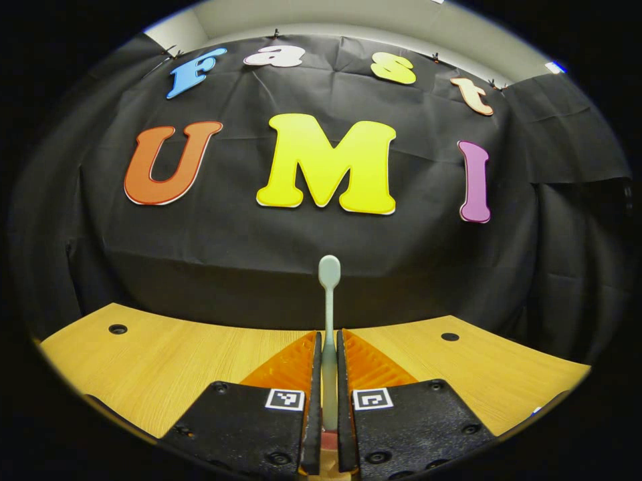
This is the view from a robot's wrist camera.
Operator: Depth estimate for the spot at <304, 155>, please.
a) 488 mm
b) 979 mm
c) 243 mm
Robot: a
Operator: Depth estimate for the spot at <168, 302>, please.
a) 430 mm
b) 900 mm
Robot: a
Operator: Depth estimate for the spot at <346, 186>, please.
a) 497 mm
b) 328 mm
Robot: a
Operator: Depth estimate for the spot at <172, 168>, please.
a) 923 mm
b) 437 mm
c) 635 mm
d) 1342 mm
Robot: b
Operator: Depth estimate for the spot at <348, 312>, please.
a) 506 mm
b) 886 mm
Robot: a
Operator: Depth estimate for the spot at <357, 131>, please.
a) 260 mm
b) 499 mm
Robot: b
